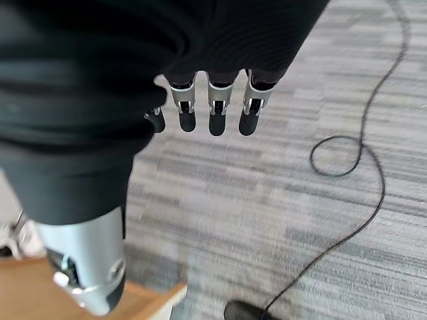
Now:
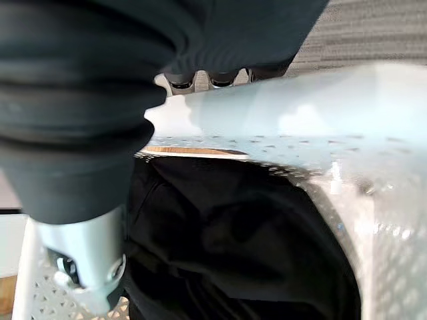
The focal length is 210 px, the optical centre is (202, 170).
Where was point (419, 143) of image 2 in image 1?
out of view
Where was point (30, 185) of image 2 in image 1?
on the gripper
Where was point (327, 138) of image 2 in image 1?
out of view
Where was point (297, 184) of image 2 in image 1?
out of view
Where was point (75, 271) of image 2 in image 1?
on the gripper
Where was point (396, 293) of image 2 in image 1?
out of view
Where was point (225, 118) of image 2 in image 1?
out of view
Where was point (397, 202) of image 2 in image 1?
out of view
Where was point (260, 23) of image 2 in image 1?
on the gripper
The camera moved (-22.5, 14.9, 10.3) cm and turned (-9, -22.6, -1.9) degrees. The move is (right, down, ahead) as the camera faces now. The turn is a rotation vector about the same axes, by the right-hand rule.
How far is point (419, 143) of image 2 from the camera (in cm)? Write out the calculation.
Same point in image 1: out of view, so can't triangulate
Depth ~ 6.9 cm
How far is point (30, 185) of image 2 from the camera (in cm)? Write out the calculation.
Same point in image 1: it moves with the camera, so can't triangulate
Depth ~ 4.8 cm
